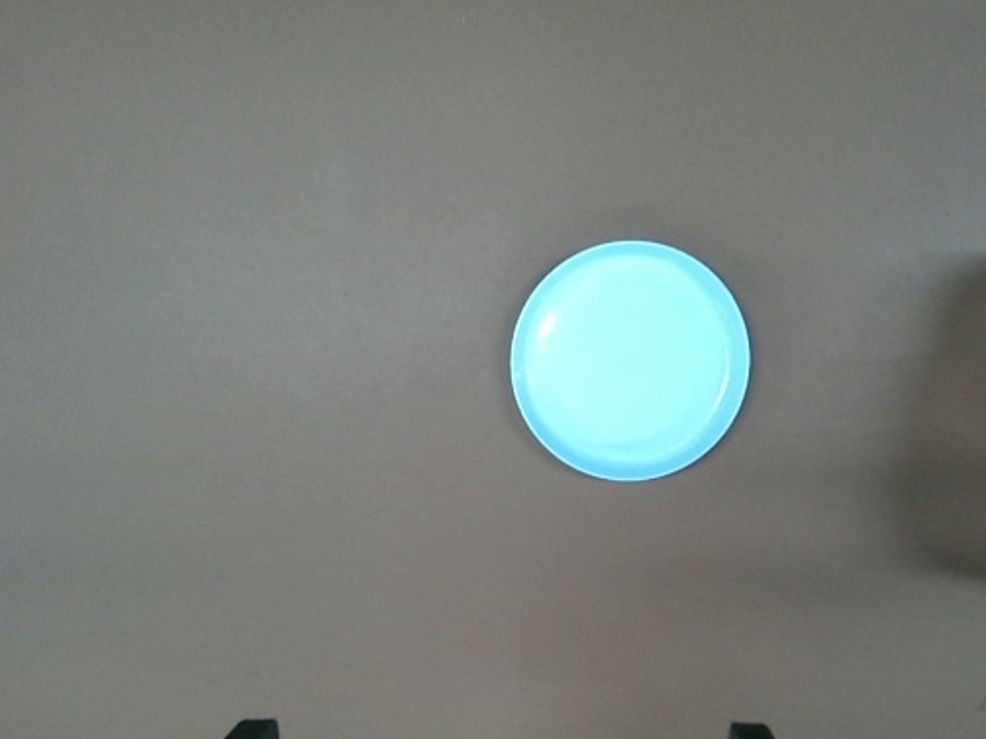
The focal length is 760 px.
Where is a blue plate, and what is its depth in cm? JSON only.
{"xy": [630, 351], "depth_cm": 60.4}
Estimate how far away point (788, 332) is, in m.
0.60
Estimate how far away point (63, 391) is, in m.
0.65
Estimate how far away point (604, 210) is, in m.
0.60
